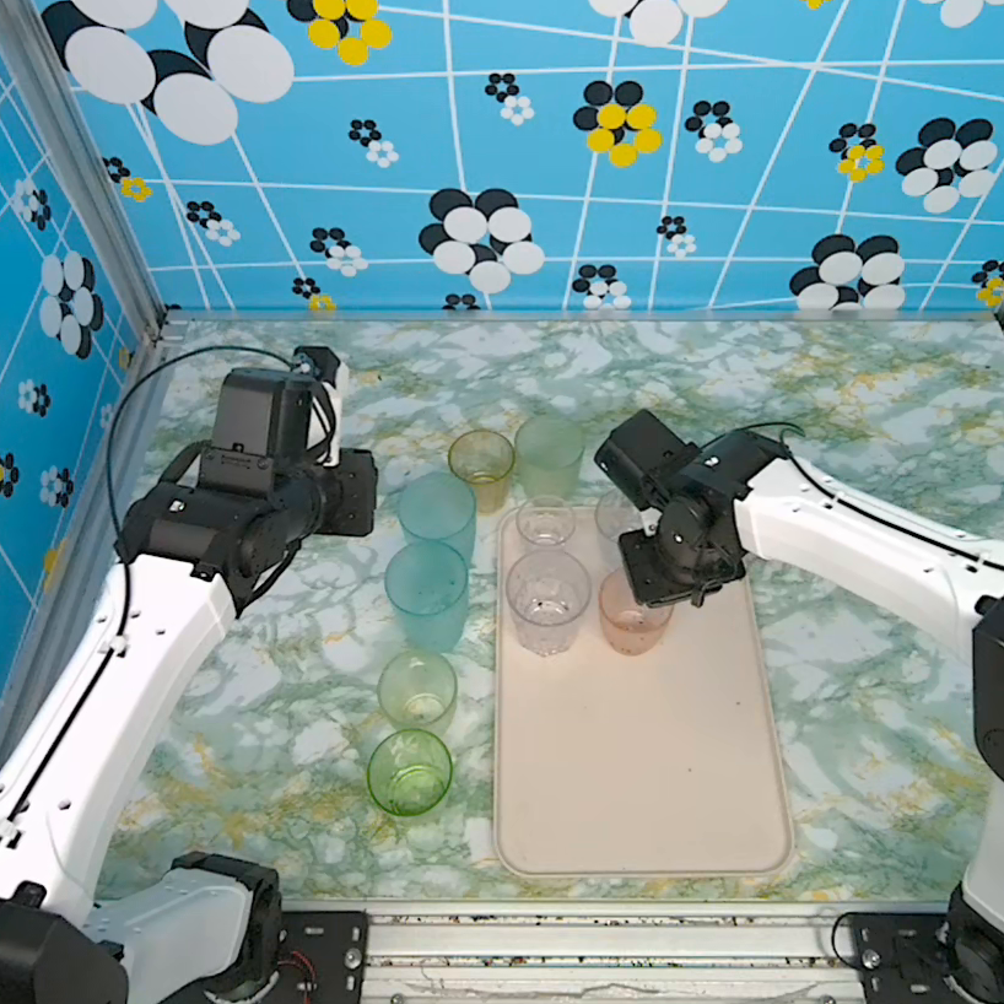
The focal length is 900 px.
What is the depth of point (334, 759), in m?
0.86
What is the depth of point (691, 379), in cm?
116.3
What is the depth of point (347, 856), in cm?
80.9
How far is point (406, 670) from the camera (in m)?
0.84
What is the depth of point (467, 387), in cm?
115.6
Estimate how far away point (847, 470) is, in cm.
107.4
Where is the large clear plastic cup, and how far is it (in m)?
(546, 597), 0.950 m
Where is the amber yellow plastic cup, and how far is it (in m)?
(484, 458), 1.034 m
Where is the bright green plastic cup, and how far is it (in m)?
(409, 772), 0.853 m
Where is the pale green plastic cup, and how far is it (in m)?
(415, 689), 0.897 m
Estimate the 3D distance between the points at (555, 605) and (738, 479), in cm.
38.0
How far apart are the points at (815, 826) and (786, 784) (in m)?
0.04
